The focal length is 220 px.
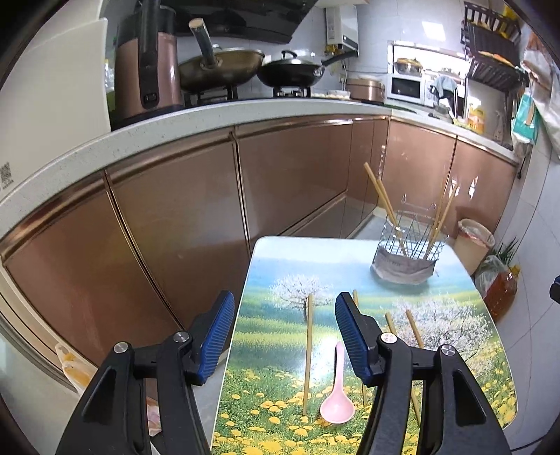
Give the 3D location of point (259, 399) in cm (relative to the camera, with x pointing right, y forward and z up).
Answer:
(-3.6, 25.6, -24.2)

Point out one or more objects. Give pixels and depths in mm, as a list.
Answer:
- pink spoon (337, 388): 260 mm

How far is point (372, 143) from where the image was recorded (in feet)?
3.22

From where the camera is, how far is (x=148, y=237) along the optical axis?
333 millimetres

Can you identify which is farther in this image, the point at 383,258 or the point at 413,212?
the point at 413,212

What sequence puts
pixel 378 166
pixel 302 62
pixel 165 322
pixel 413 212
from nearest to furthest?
pixel 165 322 < pixel 302 62 < pixel 378 166 < pixel 413 212

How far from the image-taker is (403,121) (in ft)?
3.37

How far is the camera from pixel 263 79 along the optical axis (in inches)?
29.44

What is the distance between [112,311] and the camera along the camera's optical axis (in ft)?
0.99

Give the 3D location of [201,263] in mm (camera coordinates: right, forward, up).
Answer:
(-185, 458, -56)

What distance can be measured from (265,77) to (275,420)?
107.9 centimetres

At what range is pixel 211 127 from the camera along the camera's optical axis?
336 millimetres

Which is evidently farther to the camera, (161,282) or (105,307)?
(161,282)

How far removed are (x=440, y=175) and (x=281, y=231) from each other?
1.10 m

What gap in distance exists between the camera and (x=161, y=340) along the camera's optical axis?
0.42 m

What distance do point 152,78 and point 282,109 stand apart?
303mm

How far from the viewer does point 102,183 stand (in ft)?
0.76

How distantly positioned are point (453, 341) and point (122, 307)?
0.66 meters
